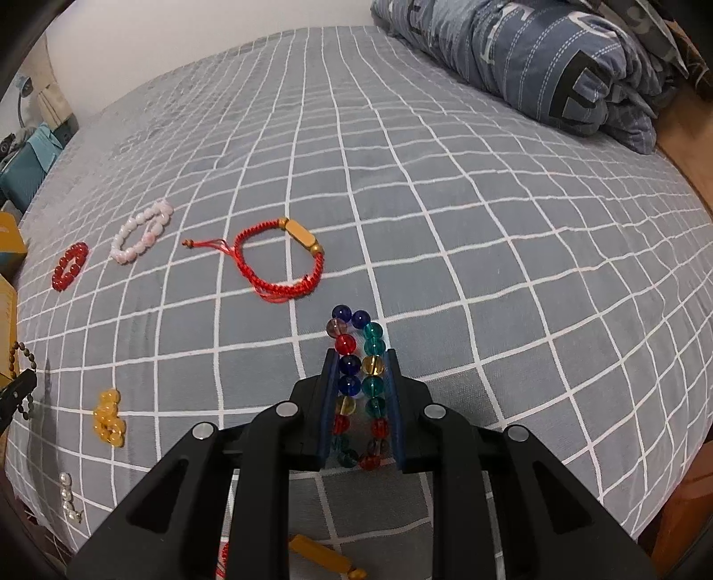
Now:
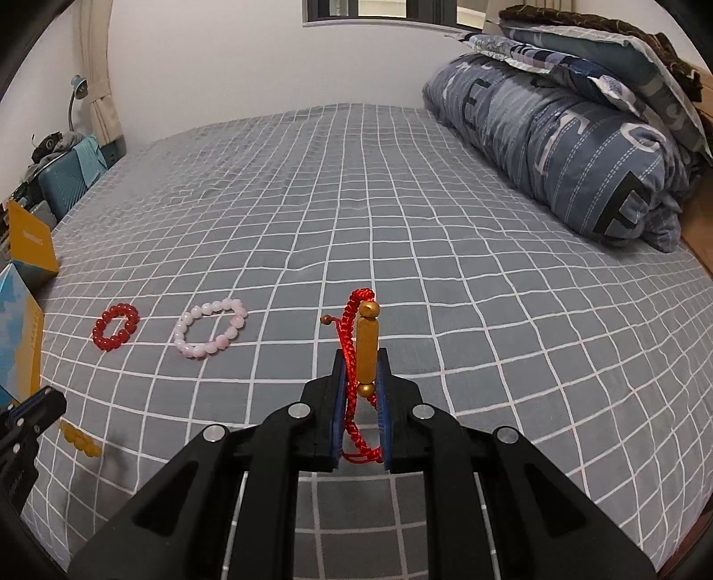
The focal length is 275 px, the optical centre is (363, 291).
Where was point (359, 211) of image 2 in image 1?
[292, 111]
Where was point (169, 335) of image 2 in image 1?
[109, 252]
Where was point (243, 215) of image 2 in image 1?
[182, 139]
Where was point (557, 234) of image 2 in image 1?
[508, 115]
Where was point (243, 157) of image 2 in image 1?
[188, 96]
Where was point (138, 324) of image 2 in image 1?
[87, 255]
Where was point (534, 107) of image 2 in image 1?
[477, 4]
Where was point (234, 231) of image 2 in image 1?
[172, 153]
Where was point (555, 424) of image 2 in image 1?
[505, 280]
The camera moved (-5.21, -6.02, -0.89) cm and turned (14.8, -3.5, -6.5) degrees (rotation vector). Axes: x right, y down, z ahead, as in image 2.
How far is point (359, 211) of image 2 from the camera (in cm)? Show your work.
Same point in image 1: (292, 111)
Lens distortion: too large to triangulate
Estimated depth ≈ 40.8 cm
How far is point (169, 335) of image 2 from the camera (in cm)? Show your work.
Same point in image 1: (109, 252)
Lens distortion: too large to triangulate
Estimated depth ≈ 22.2 cm
